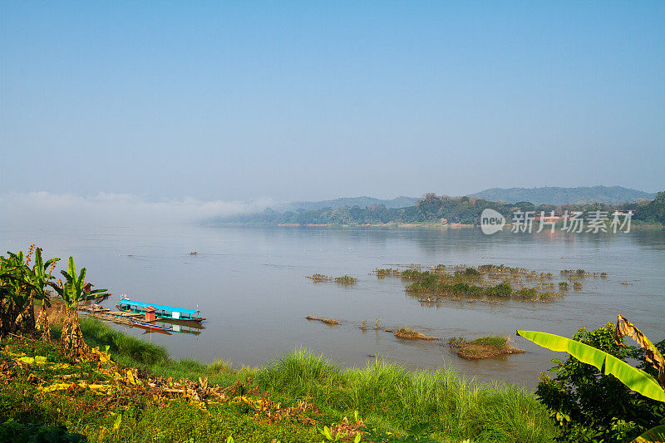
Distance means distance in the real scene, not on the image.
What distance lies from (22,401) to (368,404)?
5208mm

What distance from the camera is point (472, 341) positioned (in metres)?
15.9

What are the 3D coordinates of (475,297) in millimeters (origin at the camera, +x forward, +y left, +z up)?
(24984, -8278, -4367)

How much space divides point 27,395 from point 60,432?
2.01 metres

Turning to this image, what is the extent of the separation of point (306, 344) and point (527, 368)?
7.83 meters

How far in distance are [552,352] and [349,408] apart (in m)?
11.2

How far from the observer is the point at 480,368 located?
1371cm

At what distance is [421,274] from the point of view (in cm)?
3209

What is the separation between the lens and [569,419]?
436cm

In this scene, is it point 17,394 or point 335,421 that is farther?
point 335,421

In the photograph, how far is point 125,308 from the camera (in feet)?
73.1

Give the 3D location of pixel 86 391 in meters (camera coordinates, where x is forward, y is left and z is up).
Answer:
(5.09, 2.90, -2.01)

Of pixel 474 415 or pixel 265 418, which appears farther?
pixel 474 415

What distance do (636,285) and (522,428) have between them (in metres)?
27.3

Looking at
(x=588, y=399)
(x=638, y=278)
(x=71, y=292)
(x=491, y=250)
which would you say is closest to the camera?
(x=588, y=399)

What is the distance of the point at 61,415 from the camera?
14.5 feet

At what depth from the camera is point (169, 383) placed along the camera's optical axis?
5652mm

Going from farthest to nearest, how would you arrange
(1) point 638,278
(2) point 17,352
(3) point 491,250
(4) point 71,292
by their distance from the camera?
(3) point 491,250 > (1) point 638,278 > (4) point 71,292 > (2) point 17,352

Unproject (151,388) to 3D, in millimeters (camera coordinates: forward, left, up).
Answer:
(5410, 2260, -2089)

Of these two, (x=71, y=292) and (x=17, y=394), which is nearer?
(x=17, y=394)

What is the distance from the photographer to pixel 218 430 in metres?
4.38

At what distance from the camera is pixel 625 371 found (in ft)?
10.8

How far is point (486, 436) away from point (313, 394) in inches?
119
